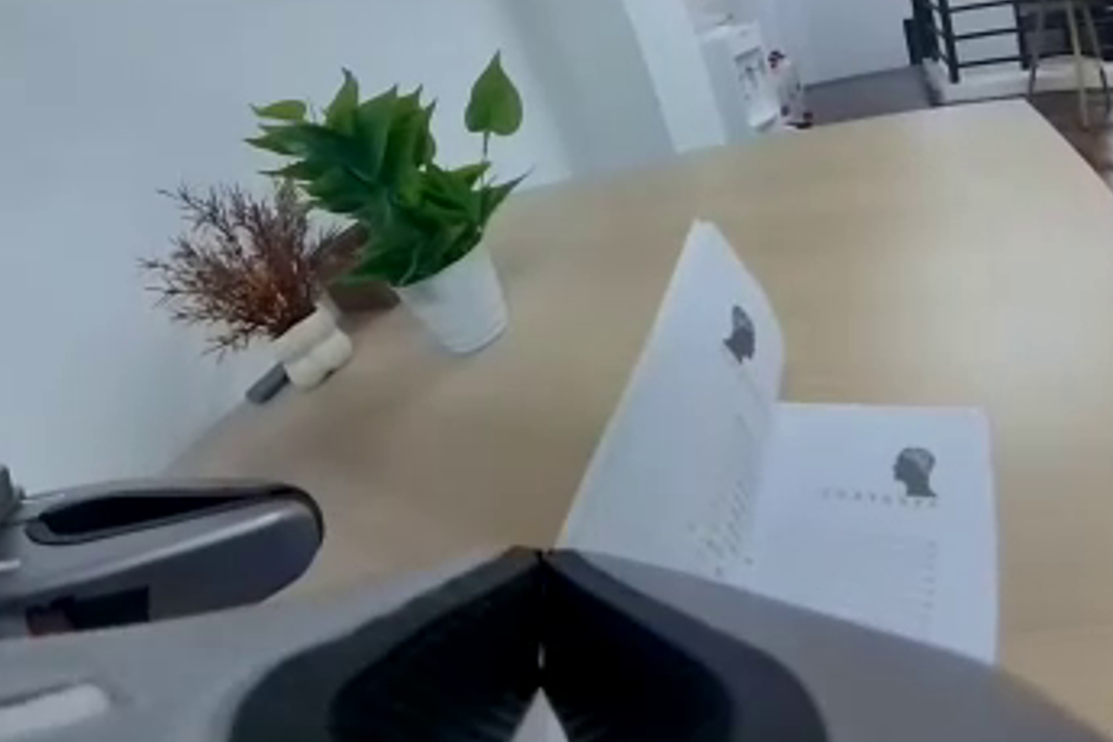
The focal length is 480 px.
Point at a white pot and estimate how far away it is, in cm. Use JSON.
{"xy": [459, 304], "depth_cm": 45.5}
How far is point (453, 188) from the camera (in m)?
0.426
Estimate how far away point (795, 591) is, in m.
0.170
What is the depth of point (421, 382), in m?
0.477
